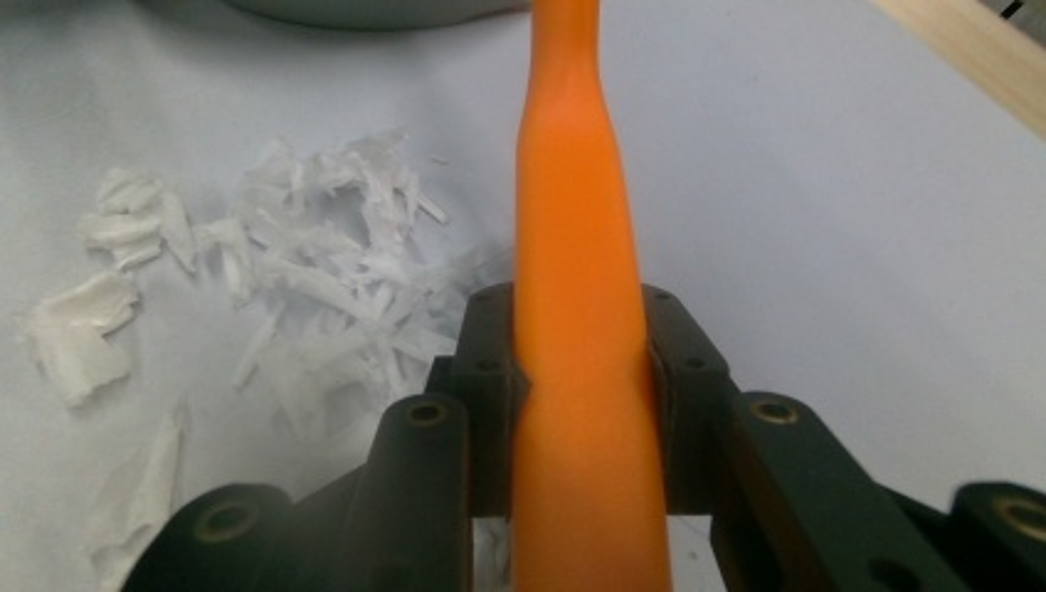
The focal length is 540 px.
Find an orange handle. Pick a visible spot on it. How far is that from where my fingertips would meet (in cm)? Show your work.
Where the fingertips would meet: at (564, 326), depth ≈ 11.2 cm
Orange handle: at (590, 546), depth ≈ 7.1 cm
Ahead = object depth - fingertip depth = 7.1 - 11.2 = -4.1 cm
Right of the fingertips ≈ 0.0 cm
Down from the fingertips ≈ 2.7 cm
Total distance = sqrt(ahead^2 + right^2 + down^2) = sqrt((-4.1)^2 + 0.0^2 + 2.7^2) = 4.9 cm
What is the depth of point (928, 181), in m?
0.209
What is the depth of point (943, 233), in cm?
19.8
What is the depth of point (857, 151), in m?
0.213
